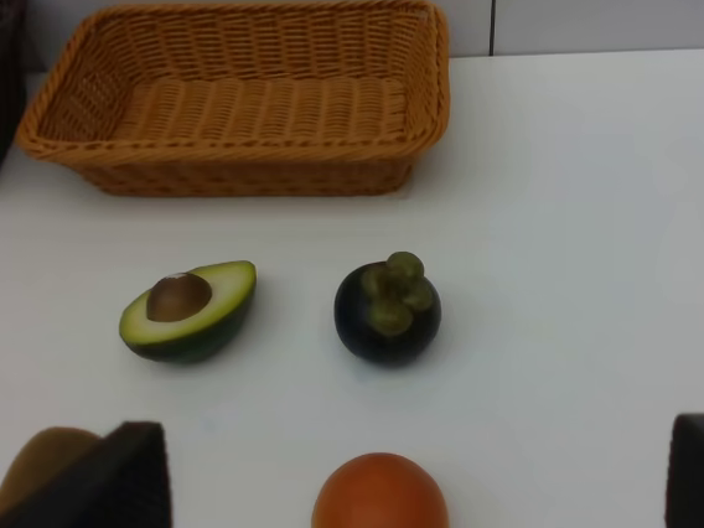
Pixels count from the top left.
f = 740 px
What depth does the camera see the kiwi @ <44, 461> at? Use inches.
Looks like 14.3in.

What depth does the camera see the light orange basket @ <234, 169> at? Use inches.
Looks like 20.8in.

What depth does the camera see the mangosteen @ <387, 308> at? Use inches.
Looks like 16.3in.

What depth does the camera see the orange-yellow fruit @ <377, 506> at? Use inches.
Looks like 13.1in.

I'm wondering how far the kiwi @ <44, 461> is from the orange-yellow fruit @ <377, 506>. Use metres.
About 0.165m apart.

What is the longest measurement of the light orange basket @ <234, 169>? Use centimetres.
Looks like 30.2cm.

